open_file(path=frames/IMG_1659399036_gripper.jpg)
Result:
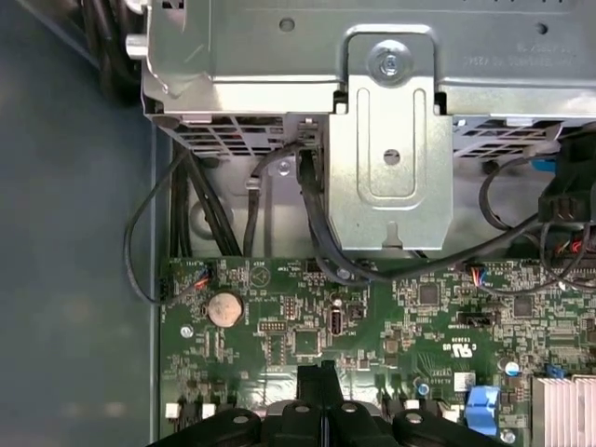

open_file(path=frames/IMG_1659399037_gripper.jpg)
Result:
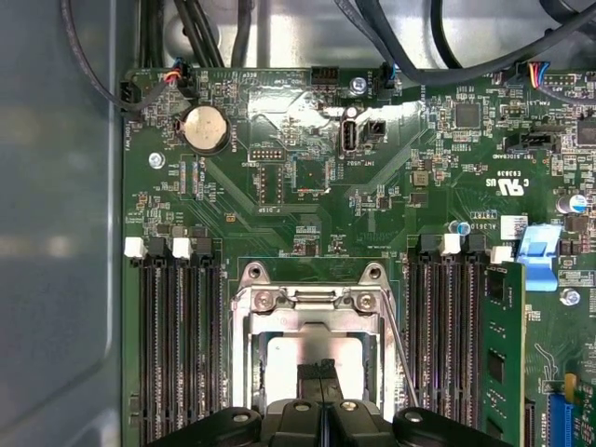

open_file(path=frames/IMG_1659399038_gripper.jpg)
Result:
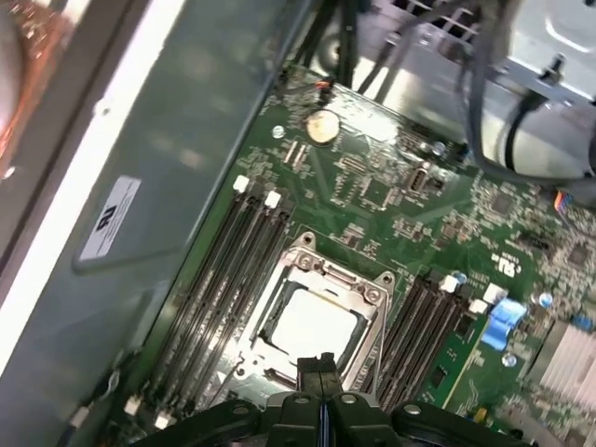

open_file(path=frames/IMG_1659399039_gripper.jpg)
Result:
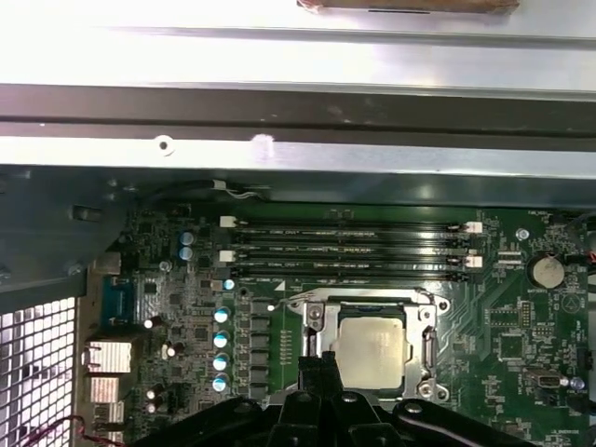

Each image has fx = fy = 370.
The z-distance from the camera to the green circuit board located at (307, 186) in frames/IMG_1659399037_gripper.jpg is 173 mm.
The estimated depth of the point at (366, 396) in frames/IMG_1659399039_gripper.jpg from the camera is 117 mm.
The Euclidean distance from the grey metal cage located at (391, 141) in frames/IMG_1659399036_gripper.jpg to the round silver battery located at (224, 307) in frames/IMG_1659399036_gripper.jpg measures 135 mm.
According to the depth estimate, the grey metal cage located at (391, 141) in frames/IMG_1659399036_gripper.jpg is 142 mm from the camera.
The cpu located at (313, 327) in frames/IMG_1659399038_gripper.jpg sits 223 mm from the camera.
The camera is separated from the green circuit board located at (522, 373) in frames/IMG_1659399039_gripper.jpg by 233 mm.
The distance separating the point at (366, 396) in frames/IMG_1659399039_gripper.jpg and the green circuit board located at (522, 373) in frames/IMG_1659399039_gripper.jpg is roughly 173 mm.
